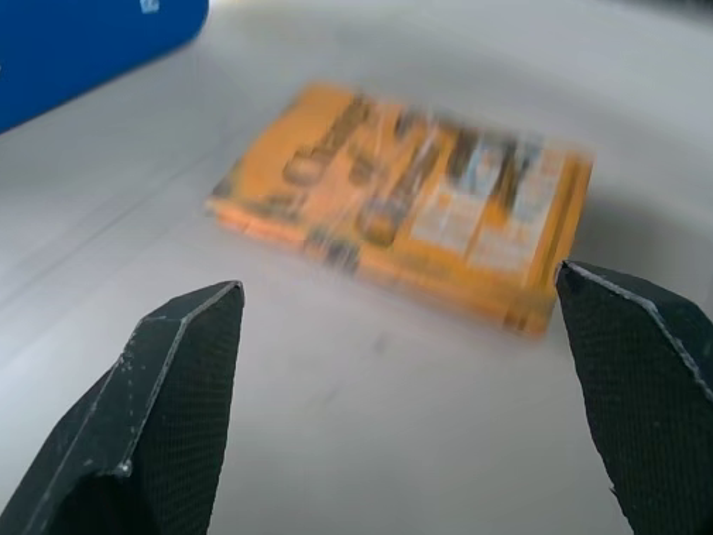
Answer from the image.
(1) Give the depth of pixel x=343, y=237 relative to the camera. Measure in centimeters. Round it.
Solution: 25 centimeters
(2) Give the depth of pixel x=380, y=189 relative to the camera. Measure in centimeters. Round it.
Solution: 27 centimeters
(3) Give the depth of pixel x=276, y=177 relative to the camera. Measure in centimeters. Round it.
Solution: 28 centimeters
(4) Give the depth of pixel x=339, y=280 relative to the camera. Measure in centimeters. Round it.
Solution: 26 centimeters
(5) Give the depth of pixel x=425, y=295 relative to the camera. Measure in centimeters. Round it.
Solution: 25 centimeters
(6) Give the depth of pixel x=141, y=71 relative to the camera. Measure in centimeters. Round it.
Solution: 38 centimeters
